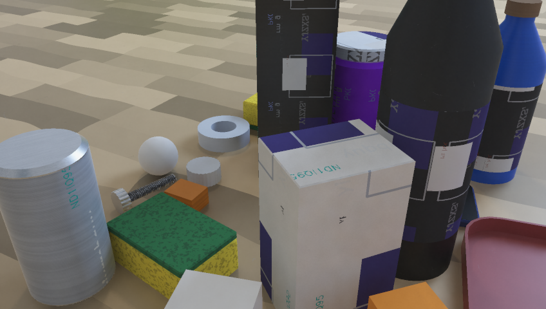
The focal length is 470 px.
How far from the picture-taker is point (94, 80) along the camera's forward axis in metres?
0.776

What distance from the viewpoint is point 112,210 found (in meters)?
0.461

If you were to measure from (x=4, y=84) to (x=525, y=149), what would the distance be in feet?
2.551

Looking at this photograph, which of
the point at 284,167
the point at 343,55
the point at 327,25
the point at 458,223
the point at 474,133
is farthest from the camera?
the point at 343,55

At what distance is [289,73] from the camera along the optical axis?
453 millimetres

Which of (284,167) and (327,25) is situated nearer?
(284,167)

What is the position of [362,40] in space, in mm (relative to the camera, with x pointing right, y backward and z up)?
(100, -520, 127)

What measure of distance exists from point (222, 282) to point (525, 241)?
28.1 cm

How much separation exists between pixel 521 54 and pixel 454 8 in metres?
0.198

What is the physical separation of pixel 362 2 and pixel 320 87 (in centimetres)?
94.5

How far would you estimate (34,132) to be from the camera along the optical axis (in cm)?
34.0

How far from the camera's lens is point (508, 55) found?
44.1cm

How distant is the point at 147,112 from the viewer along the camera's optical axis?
0.663 meters

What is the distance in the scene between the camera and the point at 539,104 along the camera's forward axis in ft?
2.253

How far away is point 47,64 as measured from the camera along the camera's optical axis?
847 millimetres

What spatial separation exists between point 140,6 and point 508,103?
1059mm

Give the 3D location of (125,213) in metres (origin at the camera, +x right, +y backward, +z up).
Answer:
(-0.124, -0.391, -0.050)

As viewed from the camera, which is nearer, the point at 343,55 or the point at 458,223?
the point at 458,223

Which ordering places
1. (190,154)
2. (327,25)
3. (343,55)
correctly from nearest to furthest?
(327,25) → (343,55) → (190,154)

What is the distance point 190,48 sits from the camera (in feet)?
3.048

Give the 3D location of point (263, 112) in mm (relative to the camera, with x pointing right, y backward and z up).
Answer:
(-10, -473, 43)

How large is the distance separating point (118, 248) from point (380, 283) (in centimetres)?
20.9

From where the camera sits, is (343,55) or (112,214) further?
(343,55)
